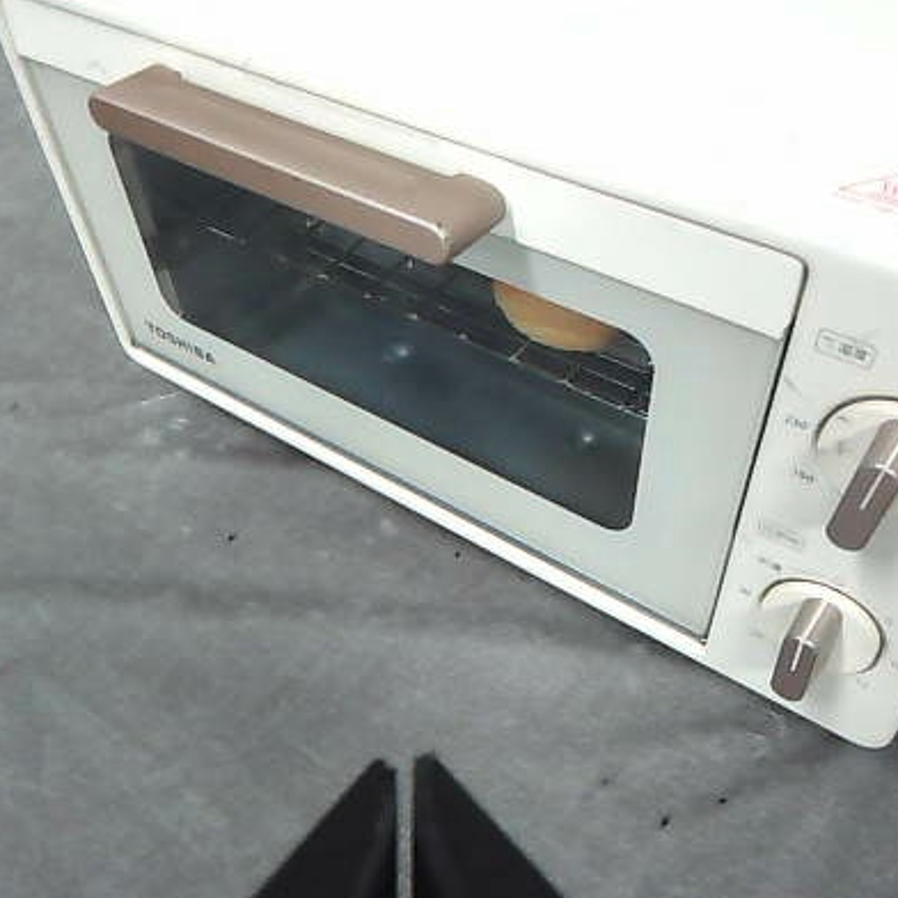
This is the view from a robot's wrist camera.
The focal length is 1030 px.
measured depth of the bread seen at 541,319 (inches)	12.9
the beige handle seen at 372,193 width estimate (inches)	0.9
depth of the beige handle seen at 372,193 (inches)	10.8
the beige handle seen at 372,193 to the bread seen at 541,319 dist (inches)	3.0
